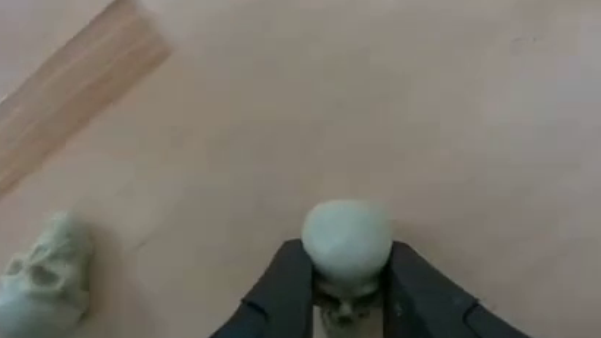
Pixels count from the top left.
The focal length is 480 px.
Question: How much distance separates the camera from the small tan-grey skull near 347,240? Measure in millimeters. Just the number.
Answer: 92

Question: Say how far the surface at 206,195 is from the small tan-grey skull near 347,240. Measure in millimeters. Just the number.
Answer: 46

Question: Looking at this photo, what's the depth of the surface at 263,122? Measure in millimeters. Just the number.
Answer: 121

